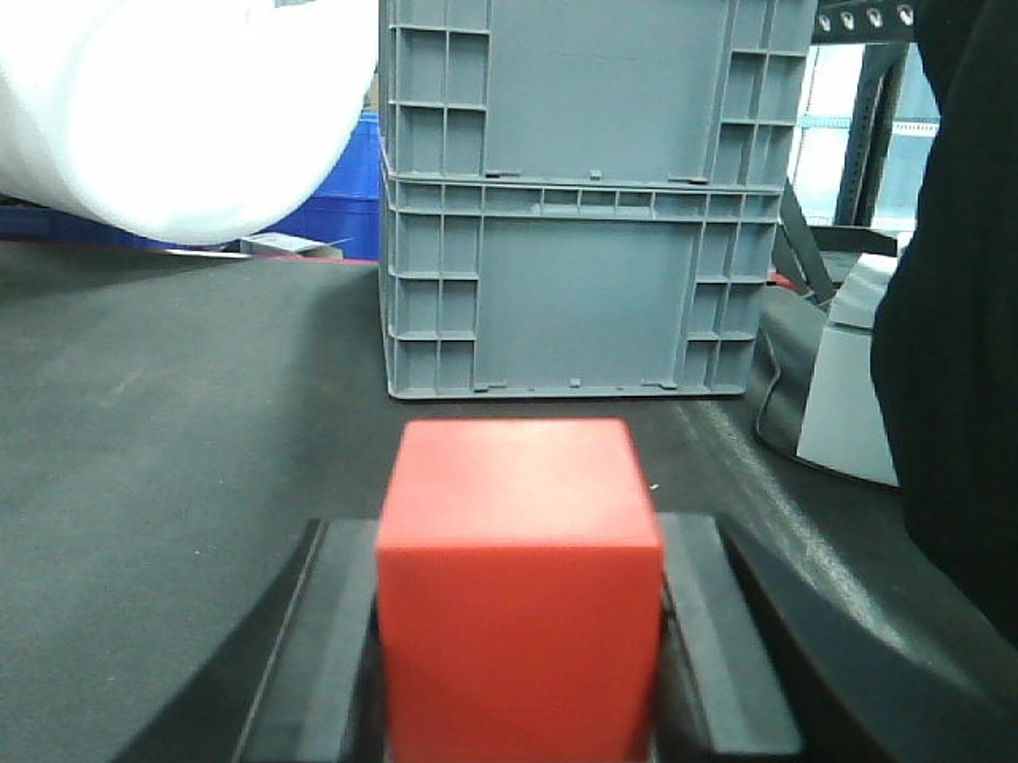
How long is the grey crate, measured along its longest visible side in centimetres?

40.8 centimeters

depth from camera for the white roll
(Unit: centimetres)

114.4 centimeters

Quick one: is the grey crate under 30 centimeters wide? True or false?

True

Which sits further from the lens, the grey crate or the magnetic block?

The grey crate

